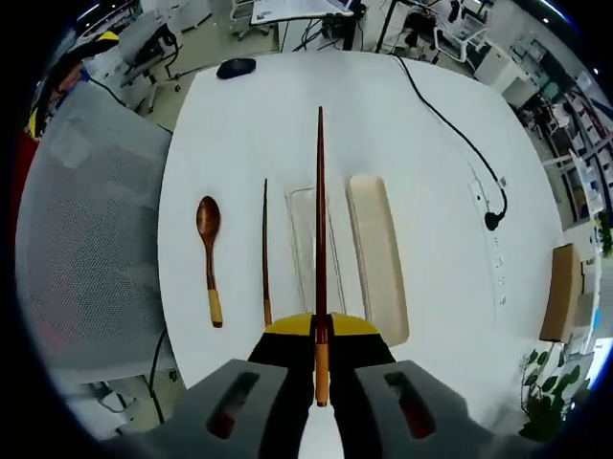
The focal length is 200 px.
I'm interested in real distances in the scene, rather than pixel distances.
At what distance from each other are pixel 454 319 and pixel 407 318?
114 mm

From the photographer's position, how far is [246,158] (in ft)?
0.98

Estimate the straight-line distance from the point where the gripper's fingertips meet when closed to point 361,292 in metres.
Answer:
0.14

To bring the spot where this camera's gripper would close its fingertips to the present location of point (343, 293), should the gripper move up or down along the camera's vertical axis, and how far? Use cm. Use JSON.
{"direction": "down", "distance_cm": 3.6}

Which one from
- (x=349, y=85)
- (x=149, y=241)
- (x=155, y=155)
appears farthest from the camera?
(x=349, y=85)

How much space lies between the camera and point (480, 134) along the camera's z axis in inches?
14.30

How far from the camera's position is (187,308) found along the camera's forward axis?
0.766ft

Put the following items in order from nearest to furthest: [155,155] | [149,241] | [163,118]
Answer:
[149,241]
[155,155]
[163,118]

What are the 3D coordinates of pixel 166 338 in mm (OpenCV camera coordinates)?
(-244, 187, 221)

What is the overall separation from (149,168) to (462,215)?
0.59 m

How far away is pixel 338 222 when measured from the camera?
0.28 meters

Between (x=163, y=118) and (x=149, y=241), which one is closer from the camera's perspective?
(x=149, y=241)

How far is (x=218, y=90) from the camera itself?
35.0cm

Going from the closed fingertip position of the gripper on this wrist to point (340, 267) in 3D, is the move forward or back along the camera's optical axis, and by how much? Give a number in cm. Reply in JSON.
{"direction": "forward", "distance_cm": 13.4}

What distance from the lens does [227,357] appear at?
8.63 inches

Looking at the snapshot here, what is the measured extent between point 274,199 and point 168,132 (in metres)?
0.30

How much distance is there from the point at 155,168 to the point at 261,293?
0.32 meters

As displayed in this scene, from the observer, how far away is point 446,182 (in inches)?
12.20

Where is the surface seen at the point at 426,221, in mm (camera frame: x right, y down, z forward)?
(174, -3, 287)

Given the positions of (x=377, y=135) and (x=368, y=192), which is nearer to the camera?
(x=368, y=192)

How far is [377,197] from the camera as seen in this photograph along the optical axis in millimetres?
272

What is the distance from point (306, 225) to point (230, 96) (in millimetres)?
332

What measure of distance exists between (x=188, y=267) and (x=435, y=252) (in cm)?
37.4

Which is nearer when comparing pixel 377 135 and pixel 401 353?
pixel 401 353

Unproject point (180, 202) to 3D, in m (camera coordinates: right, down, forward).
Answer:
(-0.221, -0.034, 0.276)

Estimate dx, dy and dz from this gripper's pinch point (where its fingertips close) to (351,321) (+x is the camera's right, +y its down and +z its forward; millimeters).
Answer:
(7, -4, -32)

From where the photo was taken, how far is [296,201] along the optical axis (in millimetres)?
283
